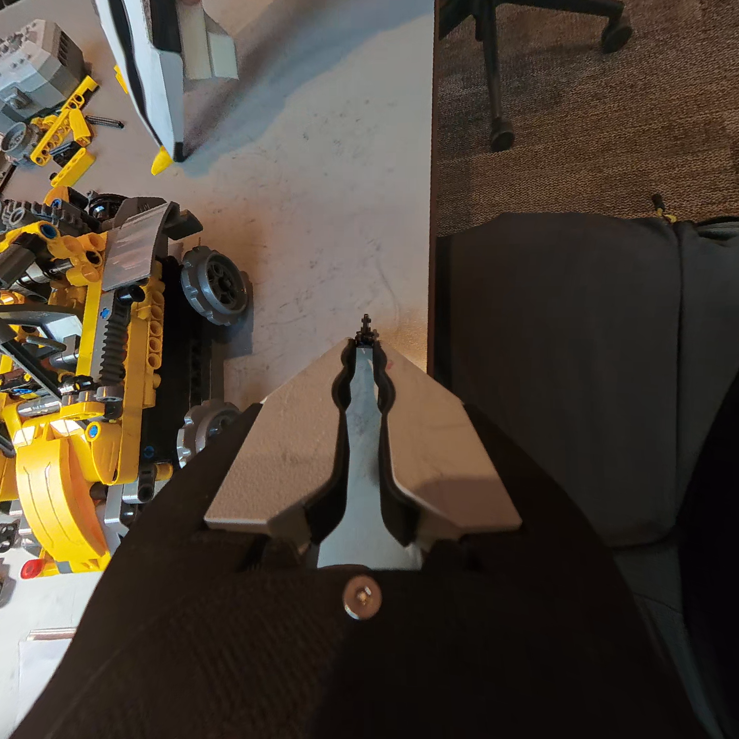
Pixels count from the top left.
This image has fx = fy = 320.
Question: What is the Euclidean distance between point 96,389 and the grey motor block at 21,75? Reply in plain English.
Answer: Point 96,389 and the grey motor block at 21,75 are 33.6 centimetres apart.

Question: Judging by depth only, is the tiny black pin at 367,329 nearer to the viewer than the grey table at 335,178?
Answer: Yes.

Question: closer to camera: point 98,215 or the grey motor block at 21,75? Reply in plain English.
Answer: Of point 98,215 and the grey motor block at 21,75, nearest the camera position is point 98,215.

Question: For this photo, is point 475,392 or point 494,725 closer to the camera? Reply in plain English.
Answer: For point 475,392 versus point 494,725, closer to the camera is point 494,725.

